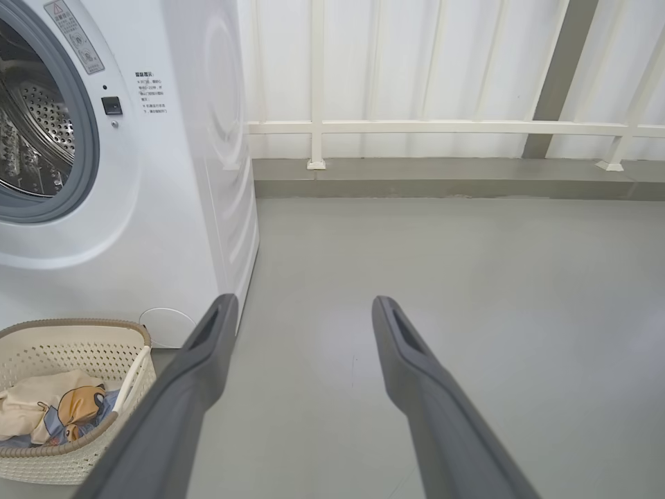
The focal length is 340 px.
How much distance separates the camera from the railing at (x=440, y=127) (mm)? 1215 millimeters
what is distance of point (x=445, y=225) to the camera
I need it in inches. 43 inches
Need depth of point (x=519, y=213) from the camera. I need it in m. 1.17 meters
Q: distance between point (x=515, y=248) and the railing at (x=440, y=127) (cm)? 49 centimeters
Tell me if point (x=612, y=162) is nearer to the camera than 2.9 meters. yes
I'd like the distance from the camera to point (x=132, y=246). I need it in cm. 48 centimeters
